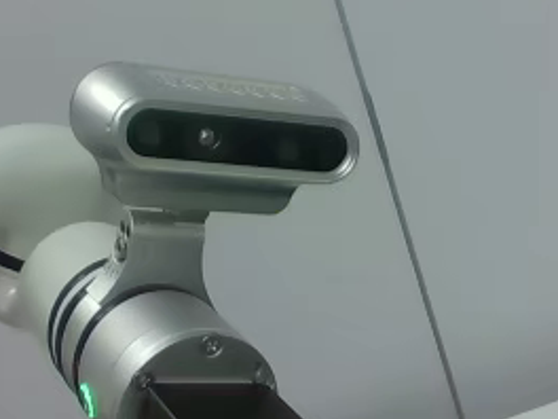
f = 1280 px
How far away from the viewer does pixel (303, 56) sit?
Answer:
0.845 metres
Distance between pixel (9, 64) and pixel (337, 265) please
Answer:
0.256 metres
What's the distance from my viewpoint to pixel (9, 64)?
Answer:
0.808 metres
